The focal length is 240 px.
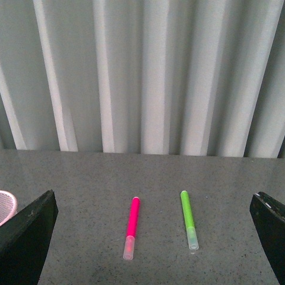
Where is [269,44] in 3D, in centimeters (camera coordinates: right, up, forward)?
(26.3, 20.4, 50.3)

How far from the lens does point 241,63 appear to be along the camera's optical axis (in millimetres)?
553

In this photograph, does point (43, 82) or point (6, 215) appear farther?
point (43, 82)

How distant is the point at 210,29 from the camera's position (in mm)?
502

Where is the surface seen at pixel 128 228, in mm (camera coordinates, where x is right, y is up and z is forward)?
(-26, -151, 412)

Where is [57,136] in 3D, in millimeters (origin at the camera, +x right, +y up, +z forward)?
(-256, 17, 702)

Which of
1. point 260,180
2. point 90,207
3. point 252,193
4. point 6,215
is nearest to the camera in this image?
point 6,215

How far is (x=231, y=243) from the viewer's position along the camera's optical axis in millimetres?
403

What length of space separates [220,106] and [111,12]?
347mm

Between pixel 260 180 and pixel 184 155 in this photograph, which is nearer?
pixel 260 180

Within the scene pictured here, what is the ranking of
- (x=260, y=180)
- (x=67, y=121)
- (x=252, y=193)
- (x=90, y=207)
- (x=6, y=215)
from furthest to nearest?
(x=67, y=121), (x=260, y=180), (x=252, y=193), (x=90, y=207), (x=6, y=215)

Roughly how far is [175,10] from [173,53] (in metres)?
0.09

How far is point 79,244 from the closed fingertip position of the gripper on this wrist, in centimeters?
34.6

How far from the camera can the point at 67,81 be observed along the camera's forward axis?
0.56m

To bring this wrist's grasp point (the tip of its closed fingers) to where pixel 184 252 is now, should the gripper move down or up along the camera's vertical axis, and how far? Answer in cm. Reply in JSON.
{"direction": "down", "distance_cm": 15.5}

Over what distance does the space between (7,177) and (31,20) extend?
1.230ft

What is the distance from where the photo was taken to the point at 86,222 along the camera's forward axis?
437 millimetres

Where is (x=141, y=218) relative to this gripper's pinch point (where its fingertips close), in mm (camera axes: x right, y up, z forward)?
(-5, -120, 347)

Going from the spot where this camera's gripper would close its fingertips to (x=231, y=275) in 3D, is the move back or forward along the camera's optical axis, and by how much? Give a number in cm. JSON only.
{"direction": "forward", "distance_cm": 25.3}

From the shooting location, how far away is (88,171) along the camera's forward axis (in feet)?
1.90

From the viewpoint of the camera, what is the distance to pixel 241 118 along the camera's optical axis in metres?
0.60

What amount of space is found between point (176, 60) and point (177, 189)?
299 mm

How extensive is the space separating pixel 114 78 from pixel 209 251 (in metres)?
0.41

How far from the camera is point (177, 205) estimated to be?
1.572 feet

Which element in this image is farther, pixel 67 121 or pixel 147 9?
pixel 67 121

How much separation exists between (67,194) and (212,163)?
14.60 inches

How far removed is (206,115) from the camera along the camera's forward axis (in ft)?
1.96
